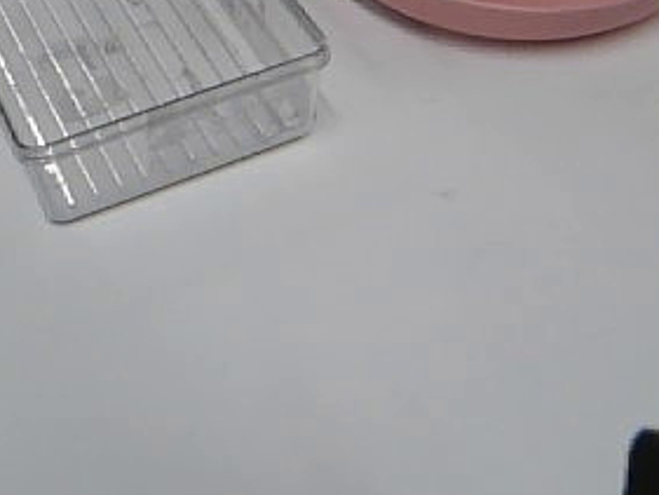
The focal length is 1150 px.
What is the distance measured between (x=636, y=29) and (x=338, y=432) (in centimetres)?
25.5

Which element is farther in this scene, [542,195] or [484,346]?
[542,195]

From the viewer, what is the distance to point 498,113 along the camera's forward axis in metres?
0.51

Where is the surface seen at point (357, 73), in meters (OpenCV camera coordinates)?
(0.013, -0.078, 0.522)

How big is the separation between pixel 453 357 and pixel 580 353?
1.78 inches

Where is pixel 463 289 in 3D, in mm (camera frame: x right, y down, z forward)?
(50, 16, 445)

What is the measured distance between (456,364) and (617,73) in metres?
0.18

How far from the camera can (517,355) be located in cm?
42.6

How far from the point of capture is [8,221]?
461 mm

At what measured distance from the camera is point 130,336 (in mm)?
427

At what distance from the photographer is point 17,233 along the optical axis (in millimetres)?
458

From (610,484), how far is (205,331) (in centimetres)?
15.0

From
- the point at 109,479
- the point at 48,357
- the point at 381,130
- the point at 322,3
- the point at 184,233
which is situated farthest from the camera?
the point at 322,3

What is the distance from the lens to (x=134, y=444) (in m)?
0.40

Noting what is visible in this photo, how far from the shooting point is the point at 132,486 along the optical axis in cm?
38.8

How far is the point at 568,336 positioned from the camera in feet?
1.42

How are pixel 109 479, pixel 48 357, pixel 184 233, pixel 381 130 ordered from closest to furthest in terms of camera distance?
1. pixel 109 479
2. pixel 48 357
3. pixel 184 233
4. pixel 381 130

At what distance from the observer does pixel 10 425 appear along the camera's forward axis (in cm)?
40.2

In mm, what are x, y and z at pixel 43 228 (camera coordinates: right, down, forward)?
(-116, -8, 460)

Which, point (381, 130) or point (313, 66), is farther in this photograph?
point (381, 130)

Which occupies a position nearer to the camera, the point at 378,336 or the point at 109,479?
the point at 109,479

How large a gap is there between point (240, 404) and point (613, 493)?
128mm

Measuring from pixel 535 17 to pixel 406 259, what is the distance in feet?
0.44
